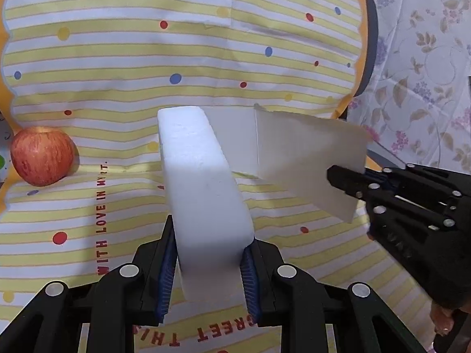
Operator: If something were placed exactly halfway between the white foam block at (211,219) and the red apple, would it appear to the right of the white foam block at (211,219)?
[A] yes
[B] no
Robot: [B] no
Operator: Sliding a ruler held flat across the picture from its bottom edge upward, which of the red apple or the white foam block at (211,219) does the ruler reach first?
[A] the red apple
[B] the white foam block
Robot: [B] the white foam block
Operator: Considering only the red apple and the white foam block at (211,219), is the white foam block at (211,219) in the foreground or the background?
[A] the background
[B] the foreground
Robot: [B] the foreground
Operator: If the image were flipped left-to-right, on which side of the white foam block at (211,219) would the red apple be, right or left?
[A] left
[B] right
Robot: [B] right
